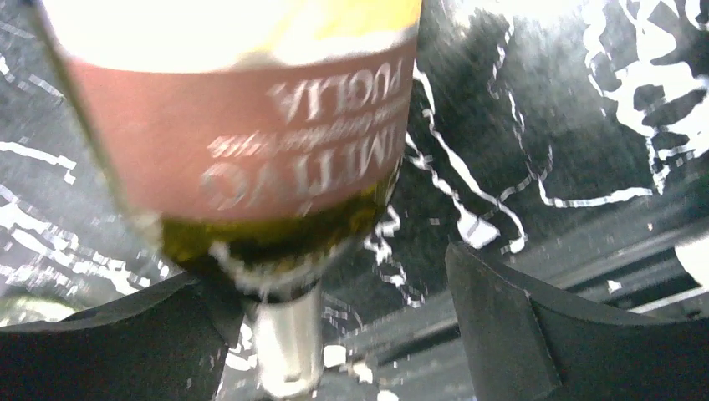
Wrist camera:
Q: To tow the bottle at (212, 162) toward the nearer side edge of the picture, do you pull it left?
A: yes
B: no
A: A: yes
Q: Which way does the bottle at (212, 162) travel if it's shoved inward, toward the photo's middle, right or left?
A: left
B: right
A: B: right
